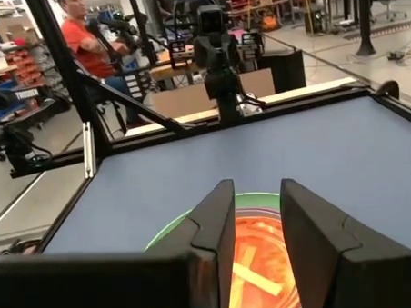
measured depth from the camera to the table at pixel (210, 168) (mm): 639
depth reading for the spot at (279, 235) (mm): 382
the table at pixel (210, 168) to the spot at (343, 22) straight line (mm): 5450
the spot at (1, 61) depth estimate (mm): 4096
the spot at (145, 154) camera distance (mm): 802
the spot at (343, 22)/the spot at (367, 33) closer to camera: spot at (367, 33)
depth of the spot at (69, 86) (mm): 758
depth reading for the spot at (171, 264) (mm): 36
